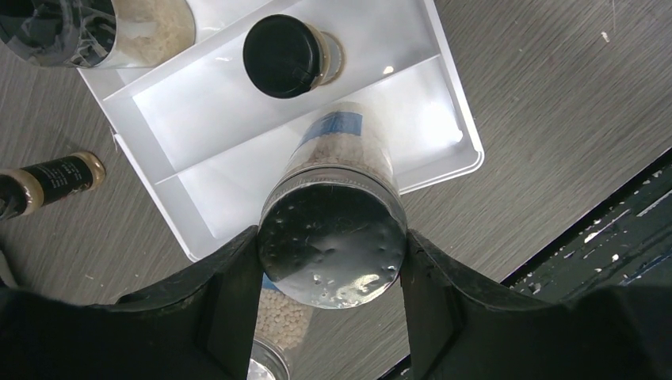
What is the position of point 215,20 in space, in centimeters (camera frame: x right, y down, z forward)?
(-9.8, -14.0, 27.6)

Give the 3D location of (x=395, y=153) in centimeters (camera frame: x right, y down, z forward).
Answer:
(5.0, -3.2, 28.9)

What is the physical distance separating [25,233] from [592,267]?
599 millimetres

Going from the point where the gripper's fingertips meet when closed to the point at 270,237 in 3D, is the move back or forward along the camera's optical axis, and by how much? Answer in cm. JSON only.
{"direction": "back", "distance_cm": 2.3}

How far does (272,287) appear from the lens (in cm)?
24.9

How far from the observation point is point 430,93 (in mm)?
268

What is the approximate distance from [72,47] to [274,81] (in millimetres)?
117

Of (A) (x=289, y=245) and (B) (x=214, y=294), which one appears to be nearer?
(B) (x=214, y=294)

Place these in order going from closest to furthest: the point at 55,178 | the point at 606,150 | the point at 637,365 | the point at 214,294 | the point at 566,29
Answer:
1. the point at 637,365
2. the point at 214,294
3. the point at 566,29
4. the point at 606,150
5. the point at 55,178

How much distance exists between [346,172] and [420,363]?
0.219 ft

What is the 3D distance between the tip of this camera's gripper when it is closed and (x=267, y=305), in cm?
11.9

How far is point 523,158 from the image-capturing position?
274 mm

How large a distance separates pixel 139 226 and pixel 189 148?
11.8 cm

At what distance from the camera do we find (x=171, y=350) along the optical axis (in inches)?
2.48

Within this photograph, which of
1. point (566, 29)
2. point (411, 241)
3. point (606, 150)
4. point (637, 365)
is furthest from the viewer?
point (606, 150)

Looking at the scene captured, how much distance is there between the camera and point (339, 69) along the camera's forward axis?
0.267m

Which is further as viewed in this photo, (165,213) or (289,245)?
(165,213)

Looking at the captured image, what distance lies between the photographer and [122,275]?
397 mm

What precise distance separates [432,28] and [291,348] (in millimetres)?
232

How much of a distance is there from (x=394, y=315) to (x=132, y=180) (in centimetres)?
30.2

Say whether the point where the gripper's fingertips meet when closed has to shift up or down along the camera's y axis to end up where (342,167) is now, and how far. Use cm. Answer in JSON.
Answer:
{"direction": "up", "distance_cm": 2.7}

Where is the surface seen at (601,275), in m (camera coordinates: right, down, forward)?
(0.231, 0.073, 0.295)

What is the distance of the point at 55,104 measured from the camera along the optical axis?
33.3 centimetres

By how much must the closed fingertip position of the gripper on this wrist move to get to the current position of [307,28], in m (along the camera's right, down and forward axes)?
(-0.012, -0.100, 0.021)

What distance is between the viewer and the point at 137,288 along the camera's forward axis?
0.400 meters

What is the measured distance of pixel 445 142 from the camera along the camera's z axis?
27.9 cm

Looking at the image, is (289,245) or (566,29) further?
(566,29)
